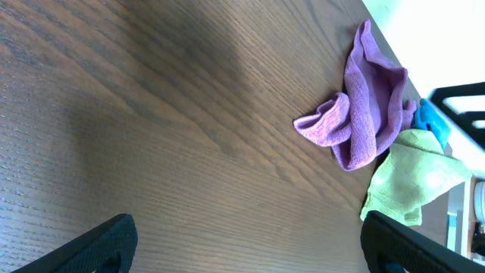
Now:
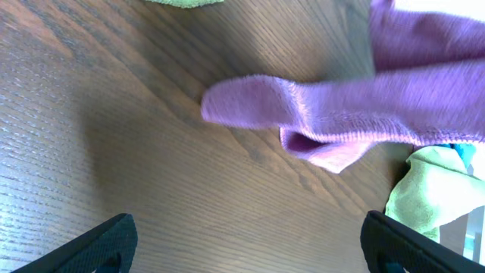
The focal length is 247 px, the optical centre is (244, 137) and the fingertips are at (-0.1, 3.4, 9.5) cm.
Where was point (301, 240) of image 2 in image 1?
[282, 231]
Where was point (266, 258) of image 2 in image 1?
[246, 252]
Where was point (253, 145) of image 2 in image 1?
[225, 139]
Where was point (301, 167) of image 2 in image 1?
[277, 158]
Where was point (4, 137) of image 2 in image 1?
out of view
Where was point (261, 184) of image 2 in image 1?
[235, 178]
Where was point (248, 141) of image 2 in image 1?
[219, 135]
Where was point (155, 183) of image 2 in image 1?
[119, 185]
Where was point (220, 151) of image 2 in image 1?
[190, 147]
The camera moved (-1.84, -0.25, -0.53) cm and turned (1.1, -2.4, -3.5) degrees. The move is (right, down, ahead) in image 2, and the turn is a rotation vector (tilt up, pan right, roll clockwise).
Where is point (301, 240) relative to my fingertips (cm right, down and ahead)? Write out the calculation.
Same point in image 1: (282, 231)
Lens distortion: small
Without the rotation = (282, 231) rotated by (-1.1, 2.4, 3.5) degrees = (287, 240)
Shift in x = 287 - 301 = -14 px
Pixels from centre = 287 - 244 = 43 px
Depth = (focal length · move right - pixels from centre · move ahead) / shift = (247 · (-1.84) - 43 · (-0.53)) / (-14) = (-454.48 - (-22.79)) / (-14) = -431.69 / (-14) = 30.8 cm
Right of the camera ≈ 7.2 cm
Down from the camera ≈ 13.0 cm
From the fingertips = (right, down, depth) - fingertips = (7.2, 13.0, 30.8) - (-0.1, 3.4, 9.5) = (7.3, 9.6, 21.3) cm
If I closed now, would that point be between the fingertips? no
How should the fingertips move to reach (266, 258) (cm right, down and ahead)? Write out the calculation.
Same point in image 1: (246, 252)
Lens distortion: small
Without the rotation = (246, 252) rotated by (-1.1, 2.4, 3.5) degrees = (249, 258)
Shift in x = 249 - 266 = -17 px
Pixels from centre = 249 - 244 = 5 px
Depth = (focal length · move right - pixels from centre · move ahead) / shift = (247 · (-1.84) - 5 · (-0.53)) / (-17) = (-454.48 - (-2.65)) / (-17) = -451.83 / (-17) = 26.6 cm
Right of the camera = (x - centre x) · depth / focal length = (266 - 244) · 26.6 / 247 = 2.4 cm
Down from the camera = (y - centre y) · depth / focal length = (258 - 137) · 26.6 / 247 = 13.0 cm
From the fingertips = (right, down, depth) - fingertips = (2.4, 13.0, 26.6) - (-0.1, 3.4, 9.5) = (2.5, 9.6, 17.1) cm
If I closed now, would that point be between the fingertips? no
